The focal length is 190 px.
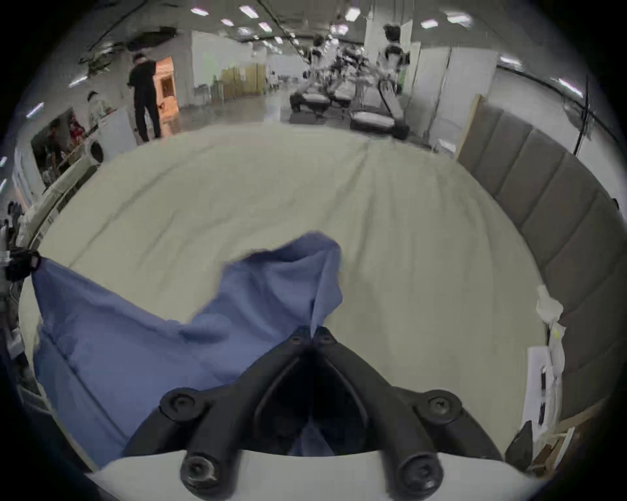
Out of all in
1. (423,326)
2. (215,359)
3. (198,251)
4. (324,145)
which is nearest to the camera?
(215,359)

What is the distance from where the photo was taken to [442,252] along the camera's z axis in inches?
10.46

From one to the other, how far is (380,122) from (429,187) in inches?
71.44

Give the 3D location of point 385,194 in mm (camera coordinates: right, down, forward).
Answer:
(149, -116, 354)

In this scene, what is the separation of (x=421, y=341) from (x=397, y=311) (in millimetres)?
50

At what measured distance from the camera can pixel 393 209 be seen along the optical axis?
32.3cm

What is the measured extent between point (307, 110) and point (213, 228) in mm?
3467

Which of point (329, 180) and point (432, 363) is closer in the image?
point (432, 363)

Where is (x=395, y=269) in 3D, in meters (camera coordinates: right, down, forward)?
(0.112, 0.026, 0.238)

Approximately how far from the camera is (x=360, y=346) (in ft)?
0.573

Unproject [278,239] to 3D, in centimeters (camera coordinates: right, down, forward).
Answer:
(-4.9, -1.5, 25.4)

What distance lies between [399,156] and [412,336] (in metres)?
0.571

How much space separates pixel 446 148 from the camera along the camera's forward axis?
960 millimetres

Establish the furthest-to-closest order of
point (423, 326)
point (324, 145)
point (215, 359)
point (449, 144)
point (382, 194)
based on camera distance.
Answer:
point (449, 144), point (324, 145), point (382, 194), point (423, 326), point (215, 359)

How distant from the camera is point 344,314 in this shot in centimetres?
19.6

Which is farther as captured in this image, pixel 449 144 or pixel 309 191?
pixel 449 144

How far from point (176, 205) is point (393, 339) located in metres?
0.416

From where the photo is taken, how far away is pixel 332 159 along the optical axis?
17.32 inches

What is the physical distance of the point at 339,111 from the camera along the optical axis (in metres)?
3.164

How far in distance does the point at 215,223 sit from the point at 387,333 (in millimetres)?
286

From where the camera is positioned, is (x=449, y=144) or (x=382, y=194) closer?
(x=382, y=194)

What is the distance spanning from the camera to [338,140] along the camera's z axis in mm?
561

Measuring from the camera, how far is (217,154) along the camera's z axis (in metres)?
0.440
